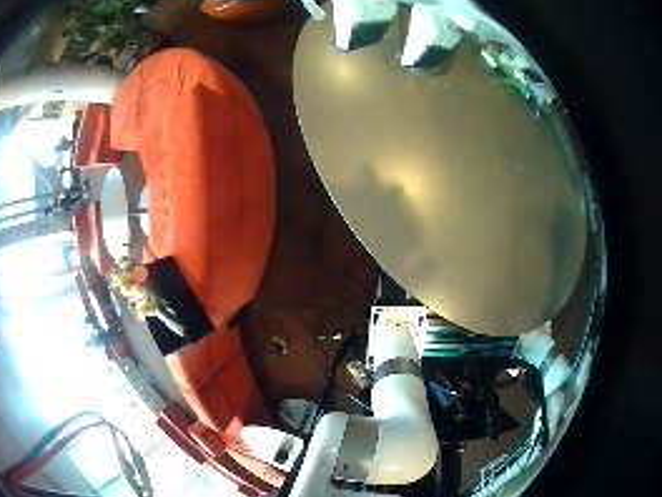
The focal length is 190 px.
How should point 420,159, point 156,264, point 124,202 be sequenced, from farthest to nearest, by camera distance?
point 124,202 > point 156,264 > point 420,159

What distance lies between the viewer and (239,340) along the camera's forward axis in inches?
52.67

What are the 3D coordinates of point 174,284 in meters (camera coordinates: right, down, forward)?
(-0.582, 0.131, 0.533)

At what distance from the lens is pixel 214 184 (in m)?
0.568

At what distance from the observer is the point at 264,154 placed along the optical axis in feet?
2.940

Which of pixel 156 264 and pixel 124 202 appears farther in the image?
pixel 124 202

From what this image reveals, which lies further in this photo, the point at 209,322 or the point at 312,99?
the point at 209,322

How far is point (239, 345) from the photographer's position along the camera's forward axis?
1333 millimetres

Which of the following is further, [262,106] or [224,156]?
[262,106]

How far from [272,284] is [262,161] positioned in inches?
30.84

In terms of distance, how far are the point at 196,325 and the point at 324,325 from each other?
839 mm

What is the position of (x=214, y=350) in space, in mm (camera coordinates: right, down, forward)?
(-783, 727, 1024)

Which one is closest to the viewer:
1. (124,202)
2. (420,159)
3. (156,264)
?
(420,159)

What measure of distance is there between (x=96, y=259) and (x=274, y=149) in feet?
9.472

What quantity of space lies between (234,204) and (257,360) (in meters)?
1.391

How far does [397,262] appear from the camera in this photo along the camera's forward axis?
0.334 meters

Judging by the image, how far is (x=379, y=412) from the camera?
0.223 m

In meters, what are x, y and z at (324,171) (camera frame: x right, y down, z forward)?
(-0.006, -0.135, 0.329)

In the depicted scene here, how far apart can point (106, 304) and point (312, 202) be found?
14.973 ft

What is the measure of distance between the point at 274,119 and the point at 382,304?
4.020 ft

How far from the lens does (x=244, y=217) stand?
0.769 meters

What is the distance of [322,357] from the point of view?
1.254m

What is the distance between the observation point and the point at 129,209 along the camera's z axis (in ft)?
3.159
